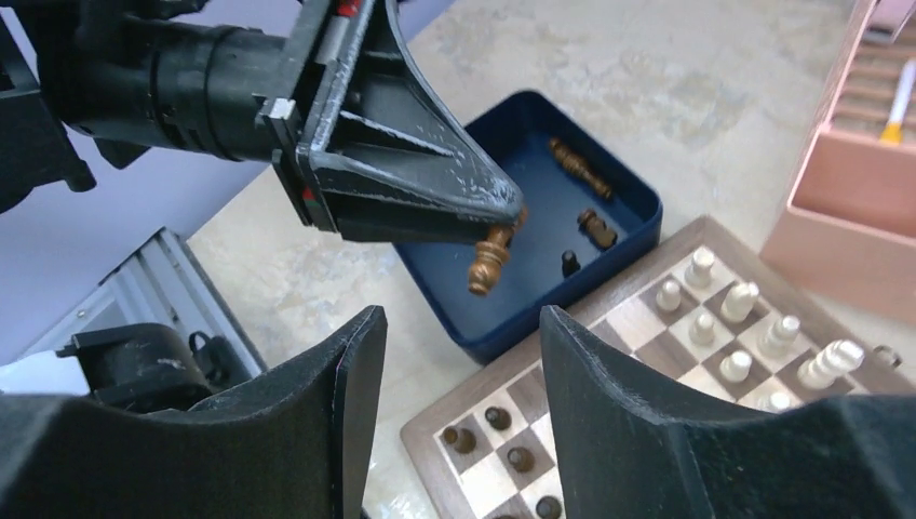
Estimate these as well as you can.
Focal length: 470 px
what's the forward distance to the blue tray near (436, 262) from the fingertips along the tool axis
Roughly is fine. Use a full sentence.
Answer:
Counting only the direction the gripper points, the blue tray is ahead of the jaw tips by 19 centimeters.
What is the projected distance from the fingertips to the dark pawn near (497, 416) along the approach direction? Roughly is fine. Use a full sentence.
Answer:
Along the gripper's pointing direction, the dark pawn near (497, 416) lies ahead of the fingertips by 4 centimeters.
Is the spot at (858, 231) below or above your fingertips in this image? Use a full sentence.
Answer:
The spot at (858, 231) appears above the fingertips in the image.
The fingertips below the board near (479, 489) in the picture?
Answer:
No.
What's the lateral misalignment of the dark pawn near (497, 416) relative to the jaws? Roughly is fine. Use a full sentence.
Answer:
To be in line with the dark pawn near (497, 416), the fingertips should slide 2 centimeters right.
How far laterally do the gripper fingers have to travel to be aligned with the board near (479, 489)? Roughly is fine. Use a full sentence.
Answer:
Measured left/right from the fingertips, the board sits 1 centimeter right.
